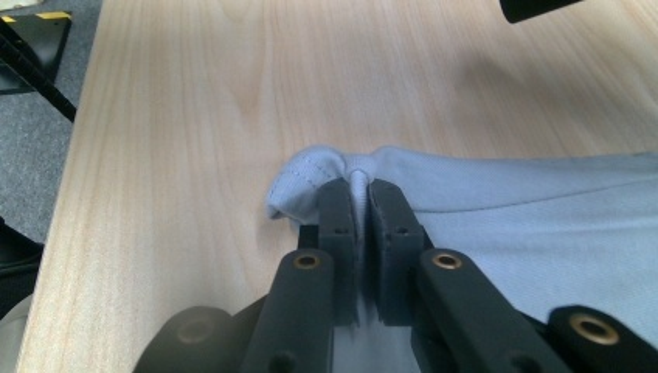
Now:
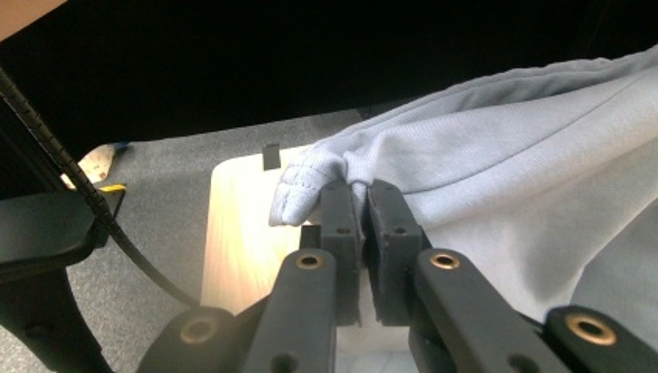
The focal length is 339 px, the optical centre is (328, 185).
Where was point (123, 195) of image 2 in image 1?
[68, 25]
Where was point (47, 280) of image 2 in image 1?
out of view
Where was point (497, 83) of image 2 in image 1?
out of view
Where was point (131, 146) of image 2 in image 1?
out of view
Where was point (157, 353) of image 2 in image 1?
on the gripper
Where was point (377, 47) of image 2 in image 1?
out of view
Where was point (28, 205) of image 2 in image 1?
out of view
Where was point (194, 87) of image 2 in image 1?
out of view
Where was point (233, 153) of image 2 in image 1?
out of view
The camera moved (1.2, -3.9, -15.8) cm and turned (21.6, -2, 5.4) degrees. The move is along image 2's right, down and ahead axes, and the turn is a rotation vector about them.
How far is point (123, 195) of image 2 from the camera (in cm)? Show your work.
Match in image 1: (68, 25)
Lens distortion: small
Corrected for the turn = (68, 25) rotated by (-21.6, 2, -5.4) degrees = (100, 186)
Parallax in x = 100 - 123 = -23 px
Pixels from centre = 100 - 328 = -228 px
Depth = (focal length × move right - pixels from centre × move ahead) / parallax = (339 × 1.2 - (-228) × (-15.8)) / (-23) = (406.8 - 3602.4) / (-23) = -3195.6 / (-23) = 138.9 cm
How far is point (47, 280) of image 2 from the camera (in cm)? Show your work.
Match in image 1: out of view, so can't triangulate
Depth by eye ≈ 30.7 cm
